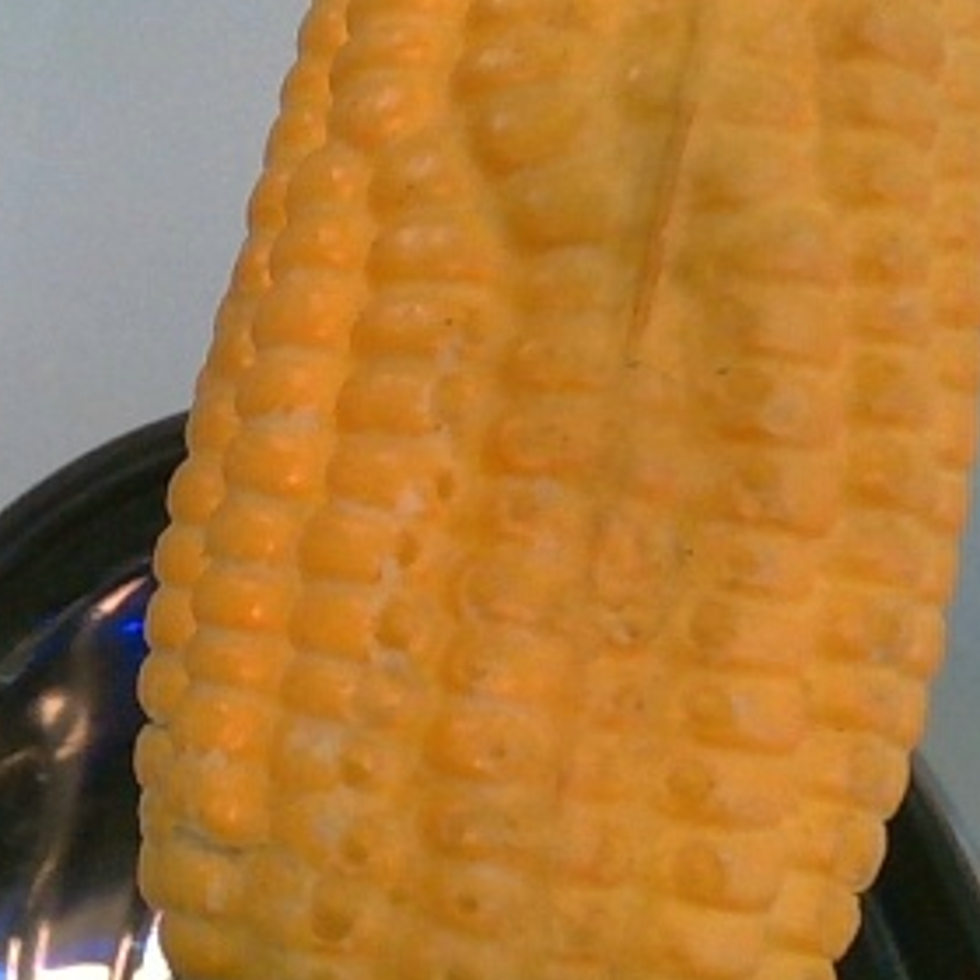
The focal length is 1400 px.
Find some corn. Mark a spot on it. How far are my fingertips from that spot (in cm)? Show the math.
Where the fingertips would meet: at (449, 935), depth ≈ 10.0 cm
Corn: at (586, 607), depth ≈ 6.9 cm
Ahead = object depth - fingertip depth = 6.9 - 10.0 = -3.1 cm
Right of the fingertips ≈ 0.4 cm
Down from the fingertips ≈ -2.3 cm
Straight-line distance = sqrt(ahead^2 + right^2 + down^2) = sqrt((-3.1)^2 + 0.4^2 + (-2.3)^2) = 3.9 cm
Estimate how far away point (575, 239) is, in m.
0.070
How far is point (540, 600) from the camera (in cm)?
6.9
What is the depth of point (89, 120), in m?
0.470
